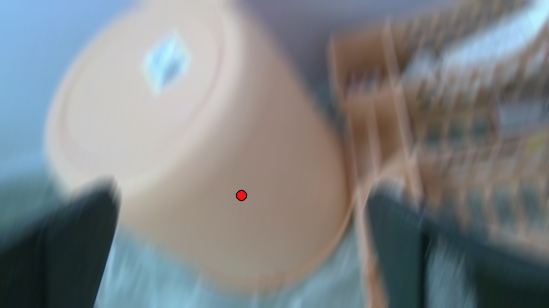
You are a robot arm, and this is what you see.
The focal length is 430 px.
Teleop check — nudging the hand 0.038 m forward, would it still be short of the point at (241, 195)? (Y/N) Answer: Y
